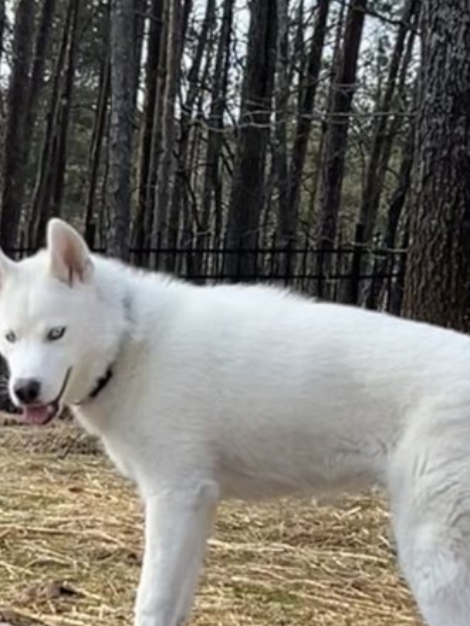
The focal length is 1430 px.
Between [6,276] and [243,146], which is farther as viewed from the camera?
[243,146]

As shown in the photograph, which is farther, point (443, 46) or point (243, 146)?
point (243, 146)

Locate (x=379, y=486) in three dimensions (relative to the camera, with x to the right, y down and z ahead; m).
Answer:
(0.34, 0.41, 3.36)

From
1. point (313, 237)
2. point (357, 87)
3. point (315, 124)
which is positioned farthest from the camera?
point (315, 124)

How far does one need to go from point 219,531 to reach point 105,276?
1.93 meters

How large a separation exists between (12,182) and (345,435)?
17906 millimetres

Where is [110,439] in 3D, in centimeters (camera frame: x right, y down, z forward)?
(-31, 31, 351)

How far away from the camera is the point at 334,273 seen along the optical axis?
47.5 ft

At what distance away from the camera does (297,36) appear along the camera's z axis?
84.2ft

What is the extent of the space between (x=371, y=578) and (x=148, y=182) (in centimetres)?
1634

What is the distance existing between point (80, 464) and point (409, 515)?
4176 mm

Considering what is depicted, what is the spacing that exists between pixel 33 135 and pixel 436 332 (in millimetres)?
27388

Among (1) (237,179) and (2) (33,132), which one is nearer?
(1) (237,179)

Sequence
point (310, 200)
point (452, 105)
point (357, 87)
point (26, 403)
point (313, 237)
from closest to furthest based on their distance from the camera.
1. point (26, 403)
2. point (452, 105)
3. point (357, 87)
4. point (313, 237)
5. point (310, 200)

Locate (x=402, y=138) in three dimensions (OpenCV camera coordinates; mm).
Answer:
(3282, -3412, 28268)

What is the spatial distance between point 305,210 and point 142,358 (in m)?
31.3

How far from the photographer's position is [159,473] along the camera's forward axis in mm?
3362

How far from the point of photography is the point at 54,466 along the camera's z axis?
7.00 meters

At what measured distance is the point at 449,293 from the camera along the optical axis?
829 cm

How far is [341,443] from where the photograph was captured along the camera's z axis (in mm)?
3341

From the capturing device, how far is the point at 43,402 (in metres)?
3.39

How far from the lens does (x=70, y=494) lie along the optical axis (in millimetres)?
5980

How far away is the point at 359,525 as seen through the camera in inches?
222
